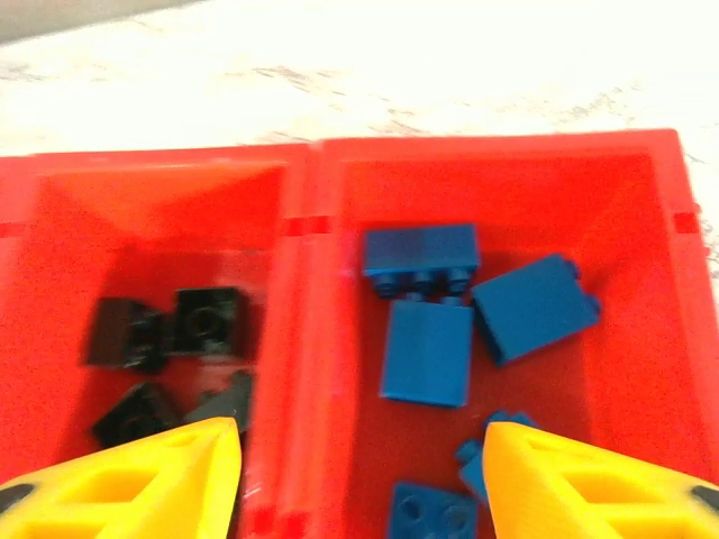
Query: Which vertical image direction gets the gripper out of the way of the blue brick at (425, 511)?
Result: Up.
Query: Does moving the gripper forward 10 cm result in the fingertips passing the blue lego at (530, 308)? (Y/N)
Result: Y.
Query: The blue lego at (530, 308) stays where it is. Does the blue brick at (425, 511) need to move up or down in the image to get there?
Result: Up.
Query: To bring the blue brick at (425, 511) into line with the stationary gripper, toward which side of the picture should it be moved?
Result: Left.
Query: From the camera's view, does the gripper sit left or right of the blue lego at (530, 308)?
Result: Left.
